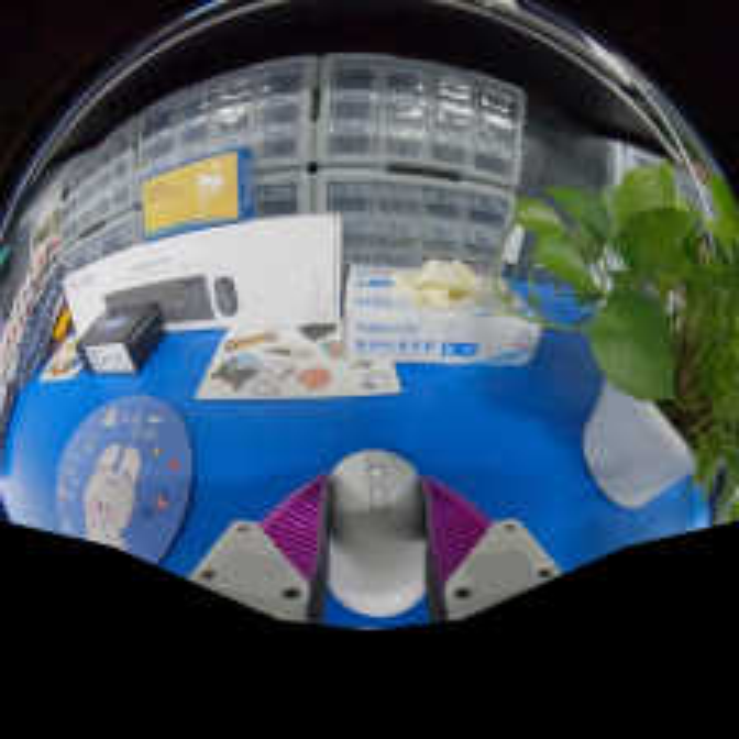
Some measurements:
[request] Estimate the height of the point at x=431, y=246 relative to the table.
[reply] Its height is 9.1 cm.
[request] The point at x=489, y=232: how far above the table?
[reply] It's 12.4 cm up.
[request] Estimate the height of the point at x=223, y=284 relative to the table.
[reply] Its height is 6.7 cm.
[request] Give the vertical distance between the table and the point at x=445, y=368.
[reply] Its height is 0.0 cm.
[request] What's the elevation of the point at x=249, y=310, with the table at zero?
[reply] Its height is 2.9 cm.
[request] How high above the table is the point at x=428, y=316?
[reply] Its height is 6.1 cm.
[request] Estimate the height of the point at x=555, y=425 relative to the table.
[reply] Its height is 0.0 cm.
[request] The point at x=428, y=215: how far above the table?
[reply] It's 13.7 cm up.
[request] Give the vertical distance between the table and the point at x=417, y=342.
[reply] Its height is 3.0 cm.
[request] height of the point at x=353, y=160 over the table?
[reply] It's 20.7 cm up.
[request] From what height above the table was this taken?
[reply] The camera is at 19.3 cm.
